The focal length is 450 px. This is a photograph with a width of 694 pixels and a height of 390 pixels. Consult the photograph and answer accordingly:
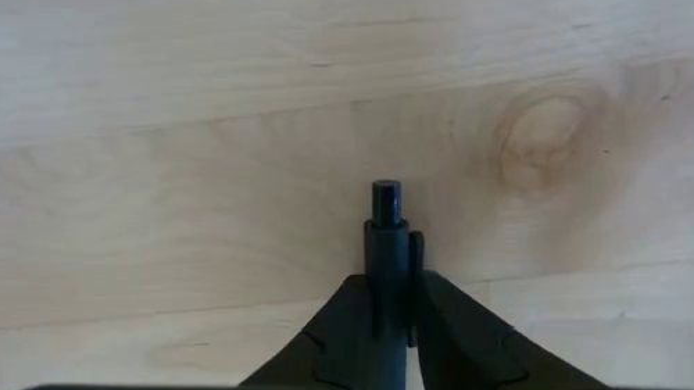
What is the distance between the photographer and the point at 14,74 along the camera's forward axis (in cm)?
9.1

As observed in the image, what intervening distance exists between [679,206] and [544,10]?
5.0 cm

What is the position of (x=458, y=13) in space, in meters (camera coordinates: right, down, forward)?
(0.021, -0.034, 0.087)

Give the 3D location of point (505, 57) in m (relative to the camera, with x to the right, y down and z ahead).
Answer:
(0.031, -0.026, 0.089)

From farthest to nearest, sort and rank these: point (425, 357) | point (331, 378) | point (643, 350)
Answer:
point (643, 350), point (425, 357), point (331, 378)

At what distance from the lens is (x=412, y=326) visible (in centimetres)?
9.8

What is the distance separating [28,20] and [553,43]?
0.103 meters

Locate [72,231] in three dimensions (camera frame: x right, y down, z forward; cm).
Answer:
(-6.3, 0.8, 10.1)

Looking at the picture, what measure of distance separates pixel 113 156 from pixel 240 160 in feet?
0.092

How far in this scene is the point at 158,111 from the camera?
9.3cm

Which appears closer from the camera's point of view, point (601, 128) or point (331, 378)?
point (331, 378)

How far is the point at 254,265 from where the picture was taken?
10.2 cm

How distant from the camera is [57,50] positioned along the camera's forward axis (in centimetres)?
9.0

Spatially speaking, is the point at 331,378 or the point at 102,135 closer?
the point at 331,378

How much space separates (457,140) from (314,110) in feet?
0.098

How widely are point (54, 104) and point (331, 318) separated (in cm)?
7.3

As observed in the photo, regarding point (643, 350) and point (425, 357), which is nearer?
point (425, 357)

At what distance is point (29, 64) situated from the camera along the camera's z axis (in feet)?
0.298

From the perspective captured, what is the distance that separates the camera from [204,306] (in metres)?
0.105

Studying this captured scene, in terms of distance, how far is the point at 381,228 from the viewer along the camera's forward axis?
97 millimetres

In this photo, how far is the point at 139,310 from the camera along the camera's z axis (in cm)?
10.6

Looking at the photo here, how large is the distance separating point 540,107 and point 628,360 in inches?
2.57

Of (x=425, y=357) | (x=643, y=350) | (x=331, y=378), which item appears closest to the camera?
(x=331, y=378)
